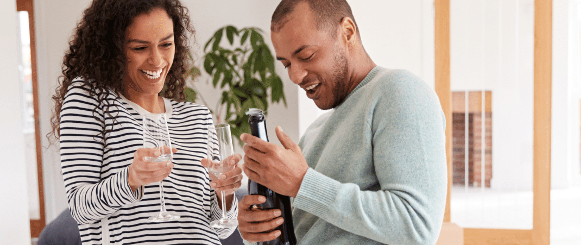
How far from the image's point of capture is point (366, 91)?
3.37ft

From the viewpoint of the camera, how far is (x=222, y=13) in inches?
221

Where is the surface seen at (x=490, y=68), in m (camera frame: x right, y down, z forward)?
(1.49, -0.41, 5.03)

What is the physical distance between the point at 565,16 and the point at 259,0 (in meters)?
4.04

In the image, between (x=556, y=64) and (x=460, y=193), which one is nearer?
(x=460, y=193)

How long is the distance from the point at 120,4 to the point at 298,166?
2.29ft

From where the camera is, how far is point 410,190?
0.93 metres

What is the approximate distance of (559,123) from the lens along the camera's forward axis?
7755 millimetres

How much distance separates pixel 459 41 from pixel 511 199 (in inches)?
49.5

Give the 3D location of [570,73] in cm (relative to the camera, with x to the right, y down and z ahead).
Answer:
(336, -59, 797)

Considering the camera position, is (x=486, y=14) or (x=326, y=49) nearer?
(x=326, y=49)

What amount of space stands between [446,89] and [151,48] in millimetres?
3913

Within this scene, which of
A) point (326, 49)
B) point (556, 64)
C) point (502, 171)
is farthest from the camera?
point (556, 64)

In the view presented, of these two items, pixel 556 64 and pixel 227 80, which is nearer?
pixel 227 80

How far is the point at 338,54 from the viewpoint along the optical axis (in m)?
1.05

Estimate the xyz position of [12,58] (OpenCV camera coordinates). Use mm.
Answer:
(-1769, -409, 4617)

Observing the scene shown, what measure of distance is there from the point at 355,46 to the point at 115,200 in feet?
1.82

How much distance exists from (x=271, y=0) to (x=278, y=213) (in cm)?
456

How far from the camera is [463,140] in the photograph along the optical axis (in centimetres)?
522

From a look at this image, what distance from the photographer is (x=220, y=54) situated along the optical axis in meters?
5.20

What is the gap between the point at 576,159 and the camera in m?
8.07

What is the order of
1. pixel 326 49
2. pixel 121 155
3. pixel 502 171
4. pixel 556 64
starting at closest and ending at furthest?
pixel 326 49 < pixel 121 155 < pixel 502 171 < pixel 556 64

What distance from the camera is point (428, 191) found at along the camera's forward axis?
947 mm
